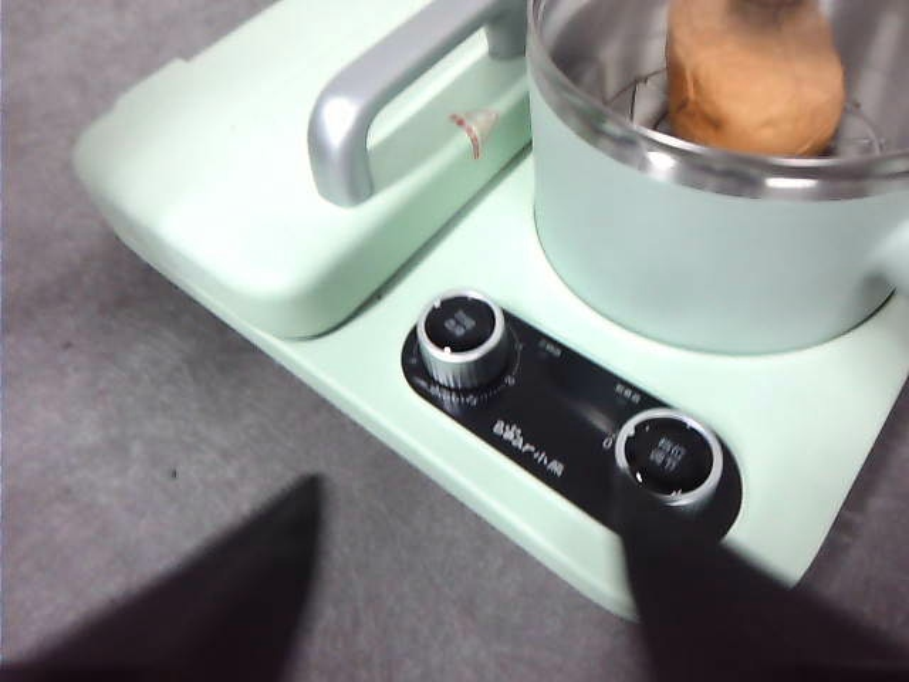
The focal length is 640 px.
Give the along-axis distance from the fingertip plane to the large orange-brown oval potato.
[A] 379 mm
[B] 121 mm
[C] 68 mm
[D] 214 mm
[B]
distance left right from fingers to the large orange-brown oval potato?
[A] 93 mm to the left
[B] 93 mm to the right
[B]
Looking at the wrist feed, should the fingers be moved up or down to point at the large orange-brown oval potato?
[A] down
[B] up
[B]
